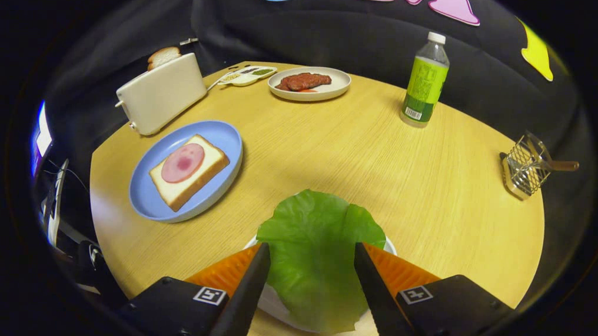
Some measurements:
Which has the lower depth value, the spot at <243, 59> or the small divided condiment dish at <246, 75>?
the small divided condiment dish at <246, 75>

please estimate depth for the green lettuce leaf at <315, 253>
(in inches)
5.6 inches

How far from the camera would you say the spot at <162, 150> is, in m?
0.293 meters

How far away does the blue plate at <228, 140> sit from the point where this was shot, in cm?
30.5 centimeters

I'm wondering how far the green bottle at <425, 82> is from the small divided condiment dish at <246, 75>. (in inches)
19.6 inches

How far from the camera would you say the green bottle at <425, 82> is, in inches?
9.5 inches

